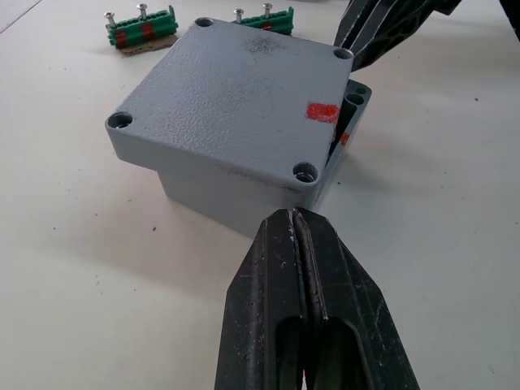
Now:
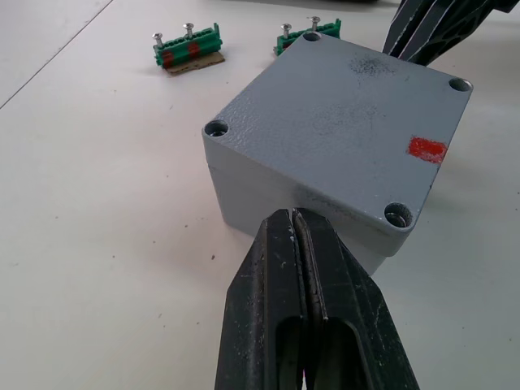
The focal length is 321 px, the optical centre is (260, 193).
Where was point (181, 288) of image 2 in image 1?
[121, 257]
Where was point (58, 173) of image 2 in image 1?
[1, 149]
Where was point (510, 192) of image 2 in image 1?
[436, 172]
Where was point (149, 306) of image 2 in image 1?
[89, 275]
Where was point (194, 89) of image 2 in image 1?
[147, 71]
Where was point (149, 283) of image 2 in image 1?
[89, 253]
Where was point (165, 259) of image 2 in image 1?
[107, 231]
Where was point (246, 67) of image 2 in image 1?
hidden
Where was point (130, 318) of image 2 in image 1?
[69, 286]
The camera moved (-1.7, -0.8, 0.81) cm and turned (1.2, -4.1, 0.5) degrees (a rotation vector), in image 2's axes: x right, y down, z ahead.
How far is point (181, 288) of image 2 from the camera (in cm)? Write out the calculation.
In image 1: (121, 257)
Lens distortion: small
Without the rotation = (121, 257) rotated by (-1.2, 4.1, -0.5) degrees = (148, 263)
Shift in x = 148 - 181 = -33 px
Pixels from centre = 148 - 260 = -112 px
Depth = (focal length * move right - pixels from centre * move ahead) / shift = (321 * (-1.7) - (-112) * 0.81) / (-33) = (-545.7 - (-90.72)) / (-33) = -454.98 / (-33) = 13.8 cm
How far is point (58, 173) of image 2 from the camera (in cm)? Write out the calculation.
In image 1: (1, 149)
Lens distortion: small
Without the rotation = (1, 149) rotated by (-1.2, 4.1, -0.5) degrees = (37, 160)
Shift in x = 37 - 58 = -21 px
Pixels from centre = 37 - 260 = -223 px
Depth = (focal length * move right - pixels from centre * move ahead) / shift = (321 * (-1.7) - (-223) * 0.81) / (-21) = (-545.7 - (-180.63)) / (-21) = -365.07 / (-21) = 17.4 cm
